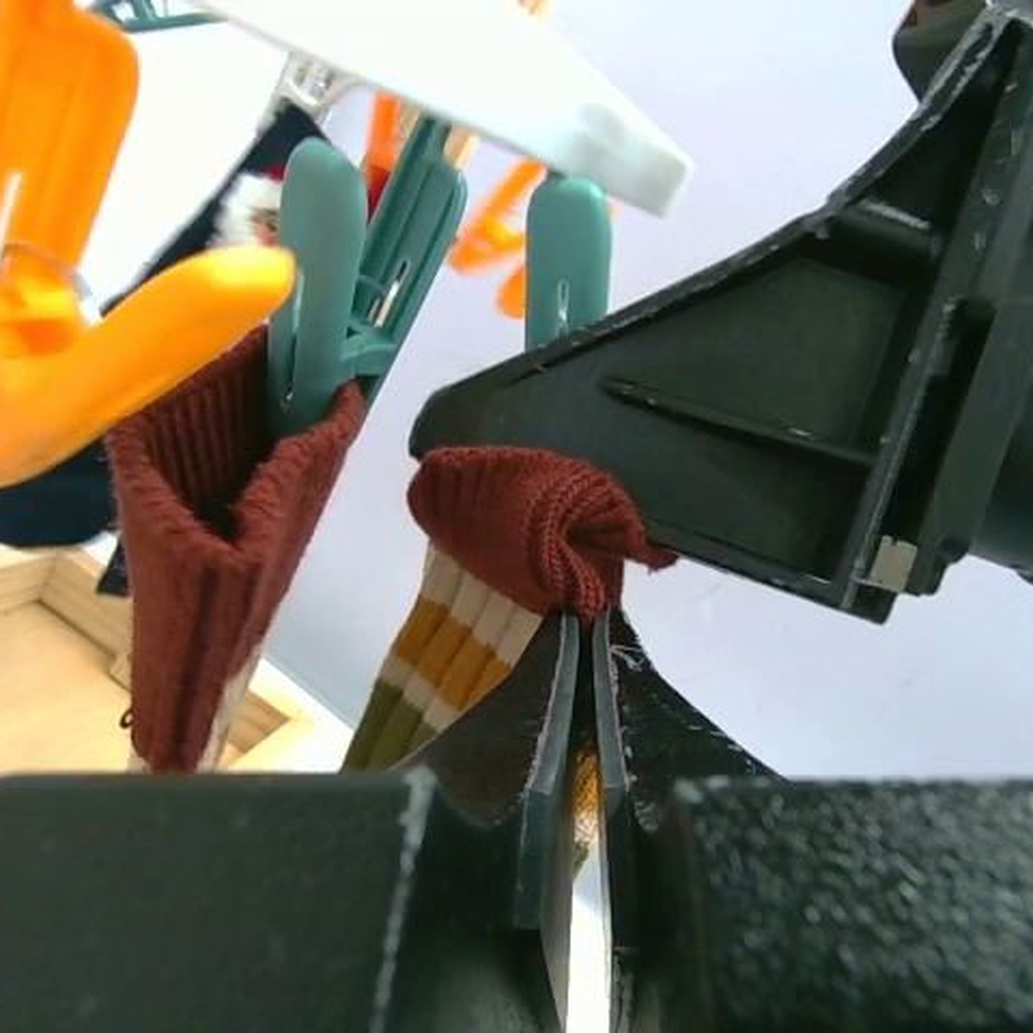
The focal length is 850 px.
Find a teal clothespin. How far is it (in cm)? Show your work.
Pixel: (323, 205)
Opposite edges: (307, 429), (326, 143)
Size in pixels = sqrt((326 - 307)^2 + (429 - 143)^2) = 287 px
Actual size ≈ 3.9 cm
Distance = focal length * actual size / size in pixels = 850 * 3.9 / 287 = 11.6 cm
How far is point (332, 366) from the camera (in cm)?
12.2
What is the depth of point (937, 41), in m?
0.204
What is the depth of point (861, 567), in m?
0.149
